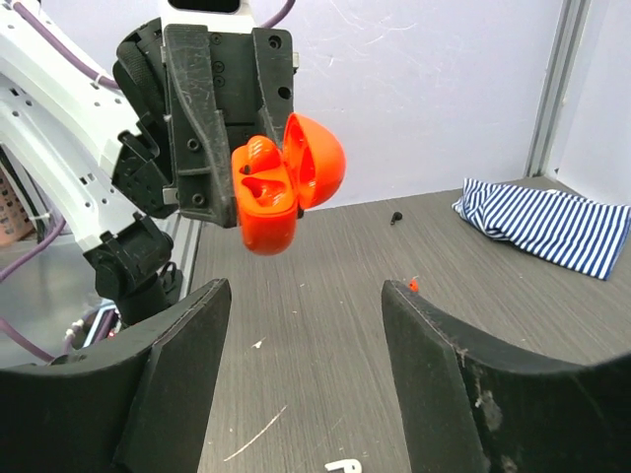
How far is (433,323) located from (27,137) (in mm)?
452

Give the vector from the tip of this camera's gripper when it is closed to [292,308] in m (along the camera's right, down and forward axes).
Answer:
(-0.022, 0.075, 0.382)

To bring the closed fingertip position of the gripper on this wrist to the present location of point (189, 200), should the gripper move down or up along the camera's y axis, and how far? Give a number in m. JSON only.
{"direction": "up", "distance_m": 0.040}

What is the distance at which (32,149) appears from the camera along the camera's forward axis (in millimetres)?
394

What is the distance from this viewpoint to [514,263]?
566 mm

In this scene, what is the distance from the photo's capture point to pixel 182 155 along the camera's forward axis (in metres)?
0.208

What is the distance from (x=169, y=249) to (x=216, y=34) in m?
0.325

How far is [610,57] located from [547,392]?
0.831 metres

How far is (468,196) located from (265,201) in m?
0.631

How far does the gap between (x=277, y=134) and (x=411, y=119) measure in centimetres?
63.2

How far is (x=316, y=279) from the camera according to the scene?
0.578m

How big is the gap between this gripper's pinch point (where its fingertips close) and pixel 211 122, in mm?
91

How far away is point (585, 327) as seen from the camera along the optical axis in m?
0.456

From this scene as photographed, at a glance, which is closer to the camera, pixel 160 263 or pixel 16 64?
pixel 16 64

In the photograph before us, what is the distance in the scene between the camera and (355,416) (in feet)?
1.282

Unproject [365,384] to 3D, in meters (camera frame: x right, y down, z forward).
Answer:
(0.060, 0.157, 0.421)

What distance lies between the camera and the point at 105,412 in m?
0.061

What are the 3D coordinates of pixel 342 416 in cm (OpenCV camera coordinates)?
(3.3, 17.8, 39.2)

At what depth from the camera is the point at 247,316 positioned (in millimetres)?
526

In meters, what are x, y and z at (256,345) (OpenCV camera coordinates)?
(-0.066, 0.130, 0.482)

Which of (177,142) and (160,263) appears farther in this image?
(160,263)

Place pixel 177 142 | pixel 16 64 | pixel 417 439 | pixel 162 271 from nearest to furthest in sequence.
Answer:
pixel 417 439 → pixel 177 142 → pixel 16 64 → pixel 162 271

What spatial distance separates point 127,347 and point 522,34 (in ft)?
2.749

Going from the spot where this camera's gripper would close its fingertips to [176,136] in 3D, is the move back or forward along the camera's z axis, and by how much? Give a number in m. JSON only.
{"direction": "forward", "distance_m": 0.057}

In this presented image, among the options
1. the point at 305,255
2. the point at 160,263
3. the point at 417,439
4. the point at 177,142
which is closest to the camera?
the point at 417,439

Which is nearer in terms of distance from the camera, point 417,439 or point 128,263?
point 417,439

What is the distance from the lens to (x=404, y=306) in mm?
113
